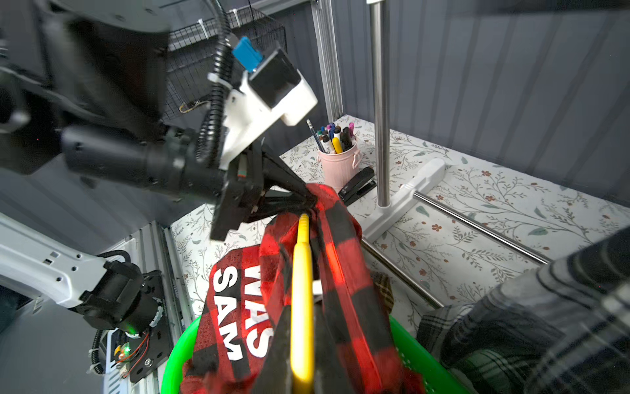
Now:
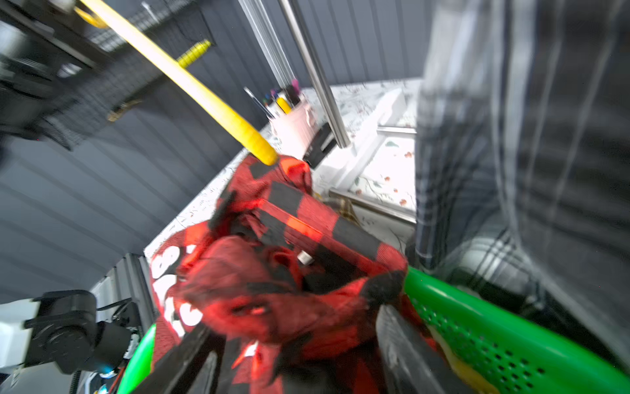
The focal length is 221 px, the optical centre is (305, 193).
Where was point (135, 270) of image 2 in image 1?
[159, 239]
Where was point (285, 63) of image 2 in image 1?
[337, 87]
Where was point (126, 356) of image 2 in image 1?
[151, 324]
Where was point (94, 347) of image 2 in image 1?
[129, 313]
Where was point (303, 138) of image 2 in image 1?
[344, 176]
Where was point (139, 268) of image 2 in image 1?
[163, 239]
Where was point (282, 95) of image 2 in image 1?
[337, 135]
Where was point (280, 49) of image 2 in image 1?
[336, 72]
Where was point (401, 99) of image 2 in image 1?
[441, 171]
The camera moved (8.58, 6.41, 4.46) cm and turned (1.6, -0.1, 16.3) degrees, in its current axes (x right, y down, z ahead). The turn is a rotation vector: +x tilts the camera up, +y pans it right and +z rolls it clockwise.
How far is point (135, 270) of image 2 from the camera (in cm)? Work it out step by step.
In image 1: (159, 239)
Lens distortion: small
With the camera's turn undone = (159, 239) rotated by (-1.6, 0.1, -16.3) degrees = (178, 285)
Shift in x = 178 − 135 = 43 px
Pixels from centre = 178 − 305 = -127 px
Depth = (focal length × move right − pixels from centre × move ahead) ÷ shift = (221 × 8.58 − (-127) × 4.46) ÷ 43 = (1896.18 − (-566.42)) ÷ 43 = 2462.6 ÷ 43 = 57.3 cm
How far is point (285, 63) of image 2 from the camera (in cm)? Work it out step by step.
In image 1: (337, 87)
Lens distortion: small, but non-square pixels can throw off triangulation
Estimated depth ≈ 79.3 cm
